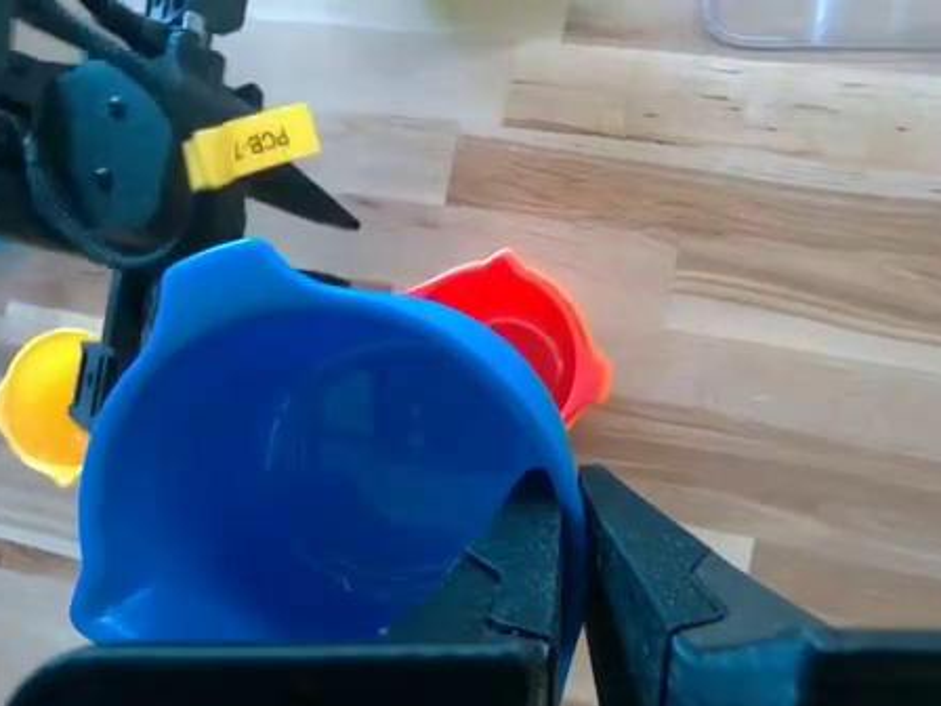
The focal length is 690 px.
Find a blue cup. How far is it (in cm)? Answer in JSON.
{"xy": [326, 423], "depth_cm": 13.0}
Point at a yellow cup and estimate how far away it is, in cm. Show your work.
Position in the image: (32, 396)
Edges: (34, 469), (44, 333)
Apparent span = √((44 − 34)² + (469 − 333)²) = 136 px
True span ≈ 6.8 cm
Distance from the camera = focal length × true span ÷ apparent span = 690 × 6.8 ÷ 136 = 34.5 cm
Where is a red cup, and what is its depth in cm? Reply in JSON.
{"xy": [582, 377], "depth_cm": 29.3}
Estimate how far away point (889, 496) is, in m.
0.301
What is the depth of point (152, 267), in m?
0.237
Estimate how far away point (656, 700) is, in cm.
6.4
